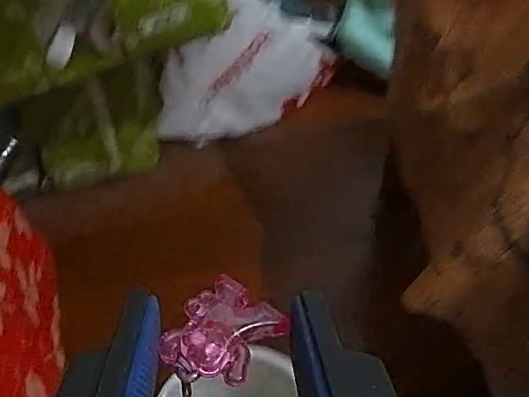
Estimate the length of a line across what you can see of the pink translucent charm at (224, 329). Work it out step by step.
Real size ≈ 2.5 cm
Edge pixels: (182, 379), (249, 302)
Size in pixels = √((249 − 182)² + (379 − 302)²) = 102 px
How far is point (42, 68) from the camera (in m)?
0.654
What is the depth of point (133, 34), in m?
0.640
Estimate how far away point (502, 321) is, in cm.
40.5
